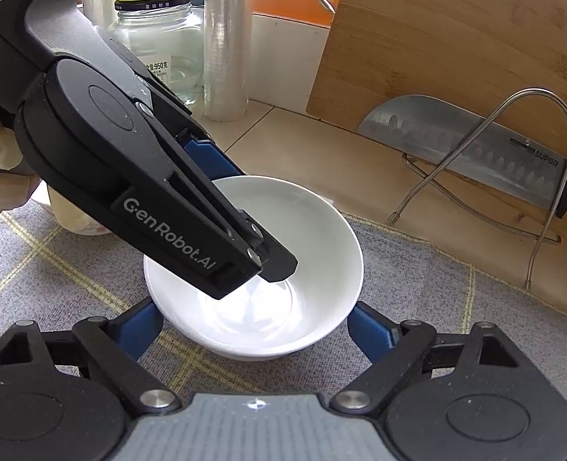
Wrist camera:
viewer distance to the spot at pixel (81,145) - 6 cm
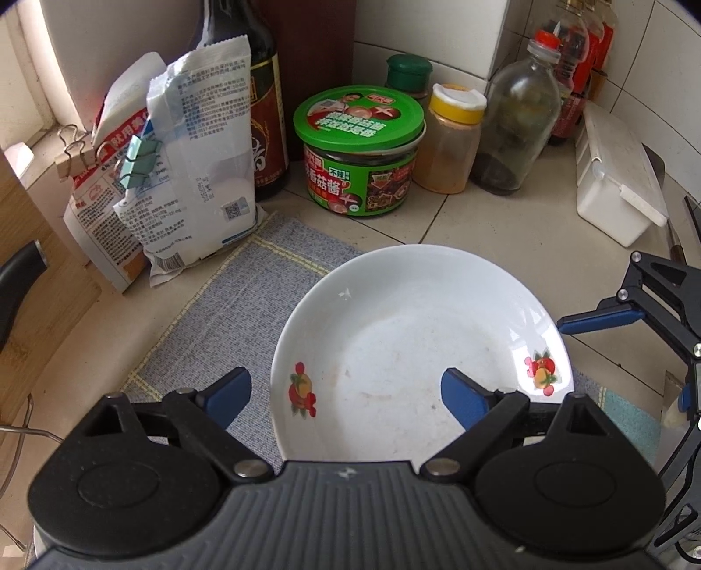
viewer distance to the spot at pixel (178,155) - 18 cm
